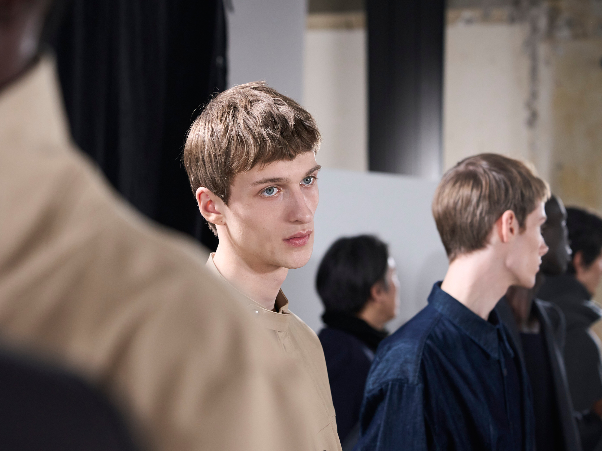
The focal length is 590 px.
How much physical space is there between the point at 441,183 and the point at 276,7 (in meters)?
1.25

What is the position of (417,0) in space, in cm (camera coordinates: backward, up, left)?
(-354, 135, -70)

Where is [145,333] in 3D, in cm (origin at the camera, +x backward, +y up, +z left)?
(-29, -5, 8)

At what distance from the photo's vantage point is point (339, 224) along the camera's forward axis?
2202mm

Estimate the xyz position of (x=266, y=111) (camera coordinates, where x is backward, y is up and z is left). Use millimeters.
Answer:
(-990, 191, 59)

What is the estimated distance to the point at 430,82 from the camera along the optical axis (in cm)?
350

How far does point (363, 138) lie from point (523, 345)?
268cm

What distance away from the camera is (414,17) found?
356cm

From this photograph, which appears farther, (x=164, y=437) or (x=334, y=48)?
(x=334, y=48)

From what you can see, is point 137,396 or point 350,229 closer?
point 137,396

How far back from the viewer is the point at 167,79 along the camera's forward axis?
2070mm

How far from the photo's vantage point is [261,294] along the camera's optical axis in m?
1.01

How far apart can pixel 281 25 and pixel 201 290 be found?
2.22 meters

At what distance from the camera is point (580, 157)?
13.8 ft

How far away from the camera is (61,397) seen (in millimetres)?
227

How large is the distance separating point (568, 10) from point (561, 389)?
344 cm

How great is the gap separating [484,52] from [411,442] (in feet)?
12.1

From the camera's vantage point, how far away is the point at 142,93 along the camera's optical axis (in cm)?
193

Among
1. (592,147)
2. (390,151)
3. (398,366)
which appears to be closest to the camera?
(398,366)

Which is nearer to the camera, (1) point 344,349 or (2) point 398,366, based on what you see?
(2) point 398,366

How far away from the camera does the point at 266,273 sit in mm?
1018

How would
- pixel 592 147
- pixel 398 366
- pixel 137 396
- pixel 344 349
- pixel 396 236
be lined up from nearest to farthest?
pixel 137 396 < pixel 398 366 < pixel 344 349 < pixel 396 236 < pixel 592 147

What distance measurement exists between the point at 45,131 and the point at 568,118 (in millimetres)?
4467
